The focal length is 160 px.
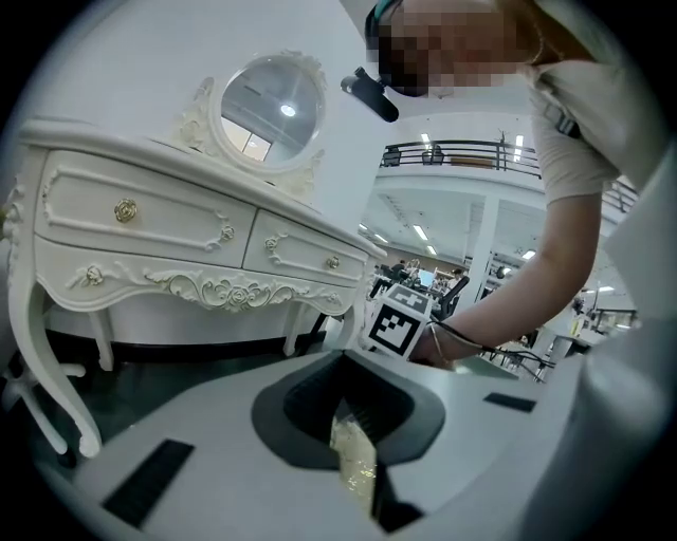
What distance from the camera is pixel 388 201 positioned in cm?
389.7

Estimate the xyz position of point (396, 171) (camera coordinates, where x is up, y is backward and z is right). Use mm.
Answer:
(2000, -2854, 1175)

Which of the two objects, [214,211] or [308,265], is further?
[308,265]

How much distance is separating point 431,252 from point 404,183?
3048 mm

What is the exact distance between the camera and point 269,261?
0.307 m

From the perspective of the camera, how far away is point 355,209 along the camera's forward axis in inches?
40.47

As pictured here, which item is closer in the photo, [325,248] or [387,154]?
[325,248]

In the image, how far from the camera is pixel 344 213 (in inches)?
37.57

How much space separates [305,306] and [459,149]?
3779 millimetres

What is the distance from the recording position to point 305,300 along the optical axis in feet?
1.293

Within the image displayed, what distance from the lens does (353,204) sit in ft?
3.270

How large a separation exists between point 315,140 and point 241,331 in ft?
3.377

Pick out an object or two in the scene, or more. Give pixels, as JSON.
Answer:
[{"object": "seat", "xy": [353, 465]}, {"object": "round mirror", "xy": [266, 105]}]

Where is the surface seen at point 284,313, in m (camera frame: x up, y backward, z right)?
(-0.257, -0.886, -0.317)

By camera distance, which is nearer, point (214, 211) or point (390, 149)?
point (214, 211)

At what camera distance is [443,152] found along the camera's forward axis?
2.434 meters

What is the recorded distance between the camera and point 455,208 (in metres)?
2.779

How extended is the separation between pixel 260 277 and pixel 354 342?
19.86 inches
